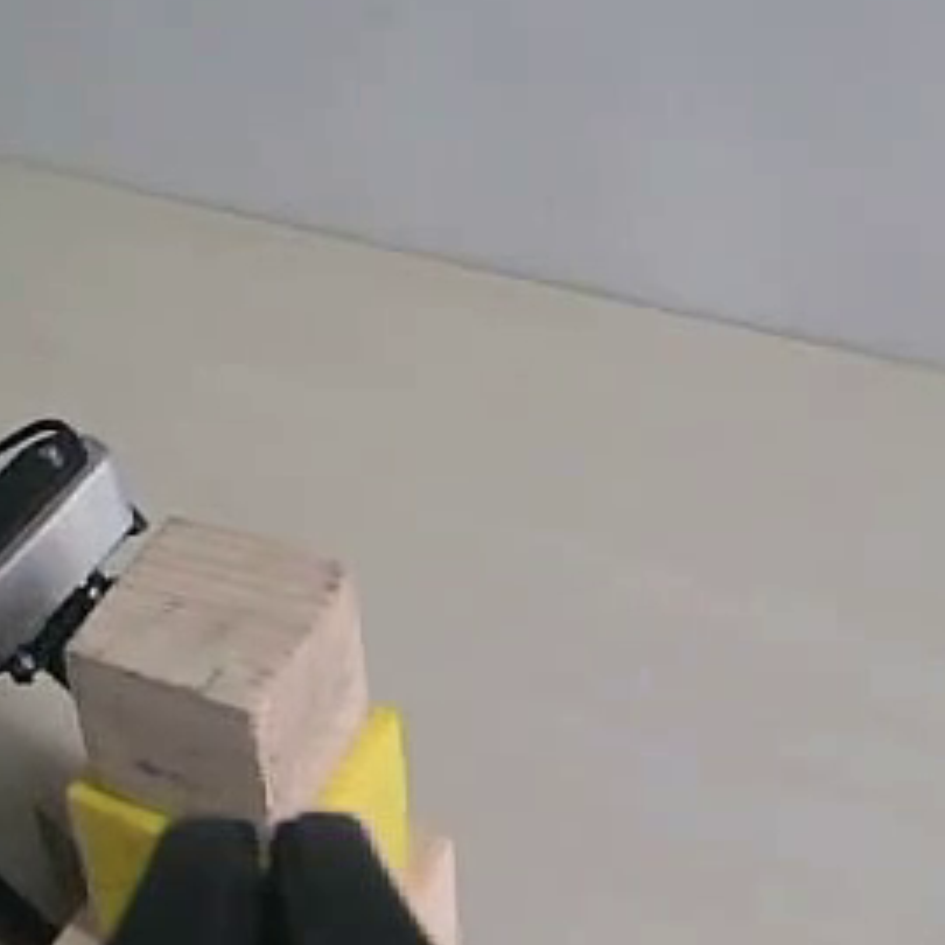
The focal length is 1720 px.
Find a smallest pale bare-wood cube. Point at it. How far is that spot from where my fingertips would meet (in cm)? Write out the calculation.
Where the fingertips would meet: pixel (267, 944), depth ≈ 12.0 cm
Smallest pale bare-wood cube: pixel (222, 656), depth ≈ 37.4 cm
Forward = object depth − fingertip depth = 37.4 − 12.0 = 25.4 cm
Right of the fingertips ≈ -0.6 cm
Down from the fingertips ≈ 0.9 cm
Distance = √(forward² + right² + down²) = √(25.4² + (-0.6)² + 0.9²) = 25.4 cm
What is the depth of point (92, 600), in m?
0.440
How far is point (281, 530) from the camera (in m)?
0.681
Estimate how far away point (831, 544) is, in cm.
65.0
